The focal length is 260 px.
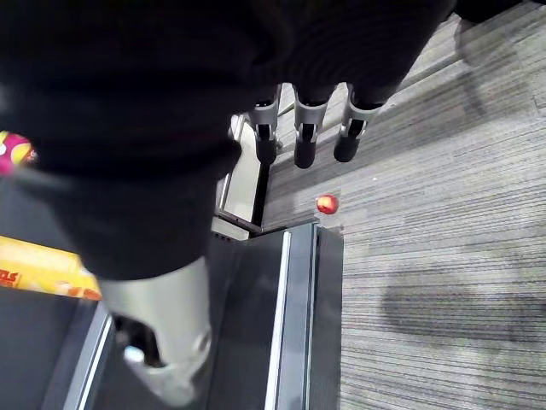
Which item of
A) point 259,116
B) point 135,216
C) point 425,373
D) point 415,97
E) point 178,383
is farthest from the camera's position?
point 415,97

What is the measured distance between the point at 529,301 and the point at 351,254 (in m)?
0.345

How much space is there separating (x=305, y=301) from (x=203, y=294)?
52.8 centimetres

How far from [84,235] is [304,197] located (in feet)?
2.856

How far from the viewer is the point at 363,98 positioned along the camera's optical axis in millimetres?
111

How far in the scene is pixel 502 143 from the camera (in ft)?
1.768

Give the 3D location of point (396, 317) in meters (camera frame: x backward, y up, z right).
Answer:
(-0.568, -0.224, 0.285)

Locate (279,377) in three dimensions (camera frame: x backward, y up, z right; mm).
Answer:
(-549, -343, 28)

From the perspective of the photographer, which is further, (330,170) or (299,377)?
(330,170)

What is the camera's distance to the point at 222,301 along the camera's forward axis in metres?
0.767

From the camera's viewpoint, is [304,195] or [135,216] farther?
[304,195]

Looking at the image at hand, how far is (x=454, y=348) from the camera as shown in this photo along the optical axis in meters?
0.480

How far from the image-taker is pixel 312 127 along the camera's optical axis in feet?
0.514

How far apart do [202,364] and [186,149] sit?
7.5 centimetres

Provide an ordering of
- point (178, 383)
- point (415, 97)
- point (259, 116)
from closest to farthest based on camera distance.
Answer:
point (178, 383), point (259, 116), point (415, 97)

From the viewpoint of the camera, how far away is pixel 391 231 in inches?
25.27

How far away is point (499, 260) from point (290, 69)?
608mm

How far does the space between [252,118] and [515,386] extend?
588 millimetres

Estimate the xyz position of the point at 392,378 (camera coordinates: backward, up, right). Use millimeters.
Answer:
(-534, -338, 261)

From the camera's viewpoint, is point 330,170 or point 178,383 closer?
point 178,383

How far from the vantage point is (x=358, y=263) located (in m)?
0.671

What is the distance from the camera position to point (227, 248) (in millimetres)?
804

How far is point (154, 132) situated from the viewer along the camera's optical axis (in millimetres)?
51
